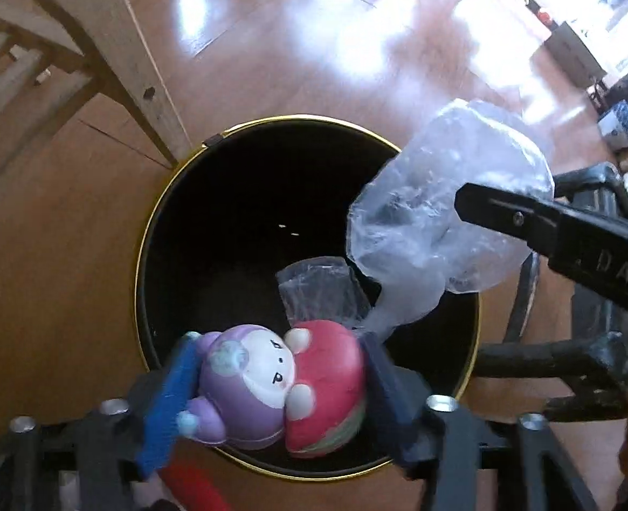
Input: Give me the range from the camera to the point at column 120, row 280. Use a full sentence.
Output: From the lens, the point at column 120, row 280 is about 15.8 in away.
Input: Depth-wise, the point at column 233, row 161 or the point at column 168, row 126: which comes first? Use a full sentence.
Output: In the comparison between the point at column 233, row 161 and the point at column 168, row 126, the closer to the camera is the point at column 233, row 161.
Input: Distance from camera to the point at column 175, row 90 minus distance to the point at column 26, row 397: what is it? Use a full sentence.
Output: Relative to the camera, the point at column 175, row 90 is deeper than the point at column 26, row 397 by 8.6 in.
Input: Check whether the point at column 301, row 380 lies at a greater depth than the point at column 456, row 242.
Output: No.
Input: Using depth, how far is the point at column 168, row 126 from the point at column 233, row 161? Use a full sentence.
Output: The point at column 233, row 161 lies at a distance from the point at column 168, row 126 of about 5.8 in.
Input: How far is the point at column 175, row 90 to the point at column 301, row 380? Use a full sentence.
Output: A string stretched from the point at column 175, row 90 to the point at column 301, row 380 would measure 23.5 in.
Input: Please determine how far apart the point at column 120, row 280 and the point at column 456, row 242 are. Use a full sentence.
Output: Measured point to point, the point at column 120, row 280 and the point at column 456, row 242 are 16.5 in apart.
